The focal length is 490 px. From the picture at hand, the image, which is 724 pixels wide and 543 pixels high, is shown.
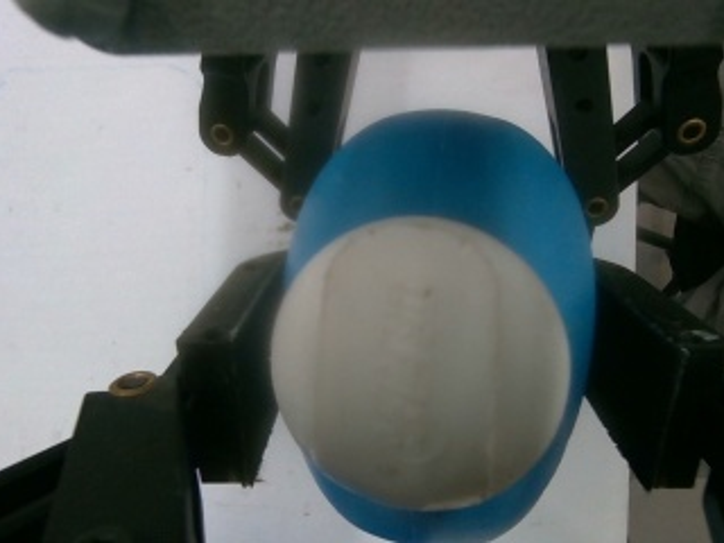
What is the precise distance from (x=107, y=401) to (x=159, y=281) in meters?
0.30

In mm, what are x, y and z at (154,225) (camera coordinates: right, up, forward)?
(-149, 34, 360)

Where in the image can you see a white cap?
[424, 363]

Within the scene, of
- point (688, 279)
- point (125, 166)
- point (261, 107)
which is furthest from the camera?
point (688, 279)

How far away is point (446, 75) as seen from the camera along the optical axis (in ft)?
1.10

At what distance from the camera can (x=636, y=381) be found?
0.302 feet

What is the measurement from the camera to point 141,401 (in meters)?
0.08

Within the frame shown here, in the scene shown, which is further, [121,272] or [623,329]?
[121,272]

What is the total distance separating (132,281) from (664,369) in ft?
1.16

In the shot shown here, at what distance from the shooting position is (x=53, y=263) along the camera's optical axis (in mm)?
369

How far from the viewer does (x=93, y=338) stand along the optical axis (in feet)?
1.20

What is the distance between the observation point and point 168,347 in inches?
14.11

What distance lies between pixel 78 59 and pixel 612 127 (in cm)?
40.3

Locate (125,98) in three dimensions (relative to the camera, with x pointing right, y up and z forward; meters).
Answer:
(-0.172, 0.126, 0.363)

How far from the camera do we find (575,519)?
327 millimetres

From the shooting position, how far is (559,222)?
0.07 meters

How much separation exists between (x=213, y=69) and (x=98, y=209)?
33.0 centimetres

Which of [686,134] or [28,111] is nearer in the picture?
[686,134]
